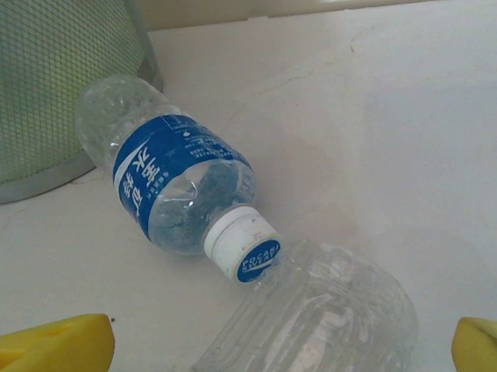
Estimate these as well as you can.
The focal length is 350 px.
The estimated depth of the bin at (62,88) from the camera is 21.4 centimetres.
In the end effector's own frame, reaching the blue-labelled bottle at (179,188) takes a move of 4.6 centimetres to the left, 1.2 centimetres up and 7.1 centimetres forward.
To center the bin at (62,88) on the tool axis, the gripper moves 13.9 centimetres to the left and 4.4 centimetres up.
